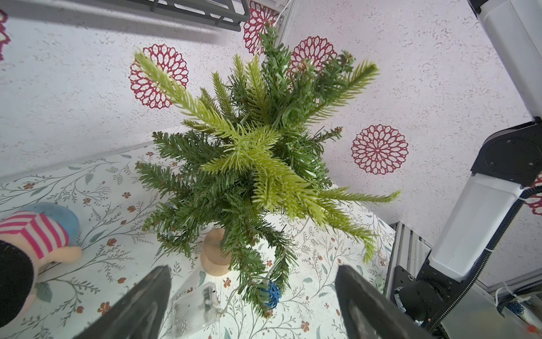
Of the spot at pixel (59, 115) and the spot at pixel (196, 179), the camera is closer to the spot at pixel (196, 179).
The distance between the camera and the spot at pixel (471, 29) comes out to 463 millimeters.
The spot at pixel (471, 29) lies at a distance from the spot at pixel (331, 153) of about 477 millimeters.
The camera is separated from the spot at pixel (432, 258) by 381 millimeters.
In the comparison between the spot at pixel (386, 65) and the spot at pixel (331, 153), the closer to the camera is the spot at pixel (386, 65).
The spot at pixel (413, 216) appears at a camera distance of 674 millimeters.
